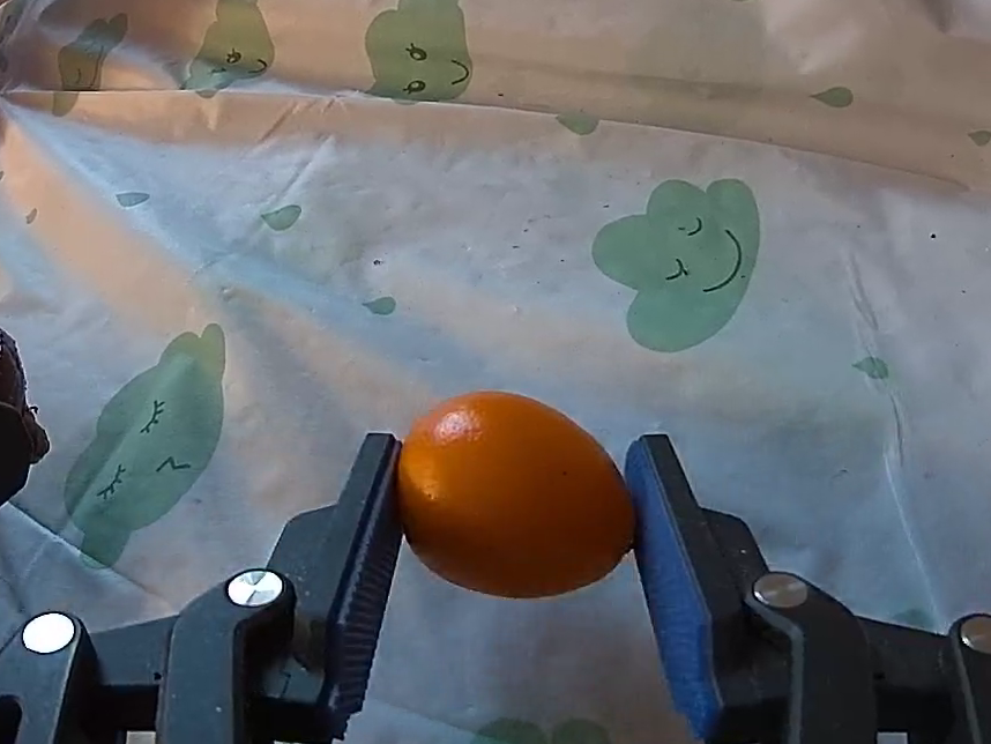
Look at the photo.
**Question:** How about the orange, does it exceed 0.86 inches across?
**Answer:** yes

